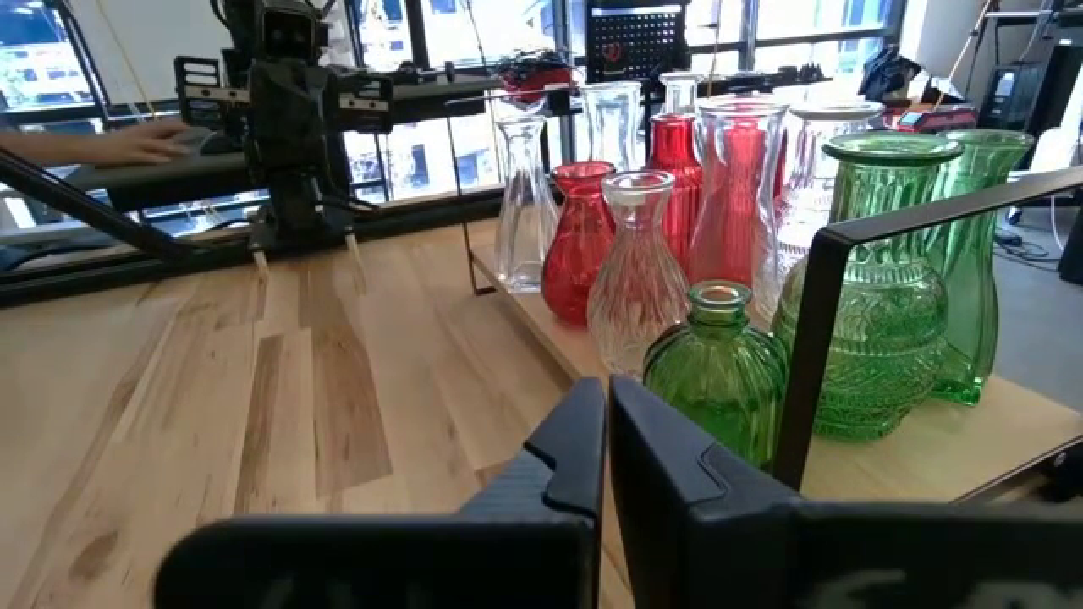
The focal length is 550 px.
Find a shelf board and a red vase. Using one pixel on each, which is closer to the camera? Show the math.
Shelf board: pixel (956, 449), depth ≈ 25.4 cm
Red vase: pixel (577, 251), depth ≈ 35.8 cm
Compare the depths: 25.4 < 35.8
Closer: shelf board
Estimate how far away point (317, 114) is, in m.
0.479
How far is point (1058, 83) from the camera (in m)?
3.128
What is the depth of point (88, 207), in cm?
58.3
